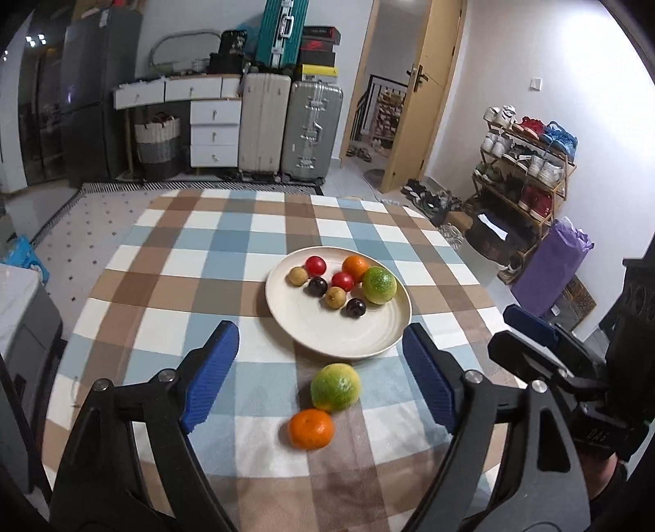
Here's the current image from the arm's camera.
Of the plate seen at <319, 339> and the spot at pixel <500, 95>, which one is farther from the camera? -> The spot at pixel <500, 95>.
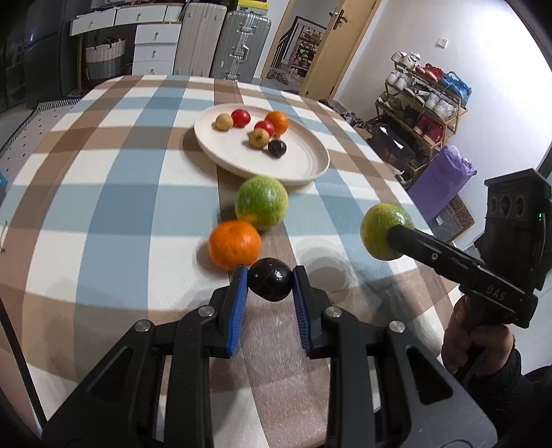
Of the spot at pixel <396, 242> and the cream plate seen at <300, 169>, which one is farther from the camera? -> The cream plate seen at <300, 169>.
